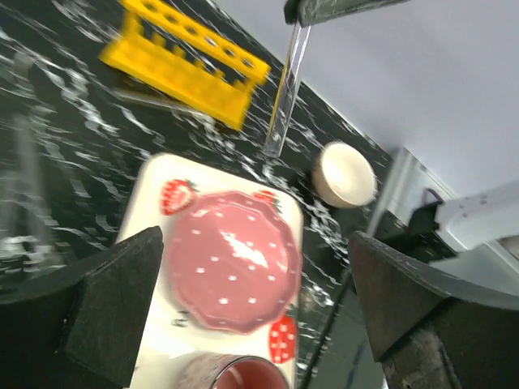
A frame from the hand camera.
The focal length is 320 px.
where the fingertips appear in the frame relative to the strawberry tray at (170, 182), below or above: below
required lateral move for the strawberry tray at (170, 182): left
